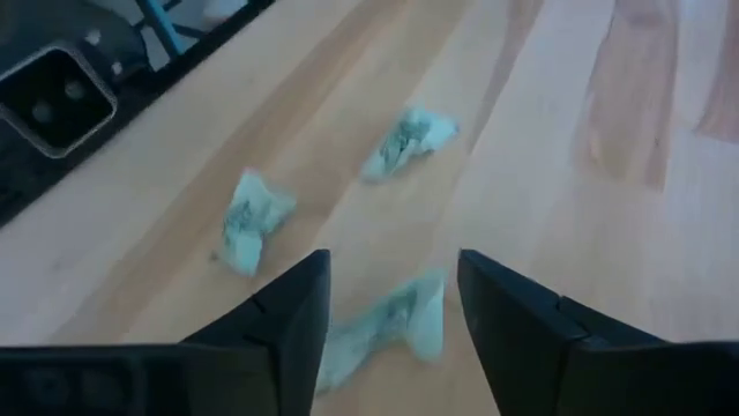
the loose packets at column 392, row 317 approach depth from the fingertips	1.4 cm
the loose packets at column 392, row 317 vertical displacement from TCP boresight, wrist camera	down 2.7 cm
the loose packets at column 392, row 317 lateral displacement relative to the gripper	left 0.2 cm
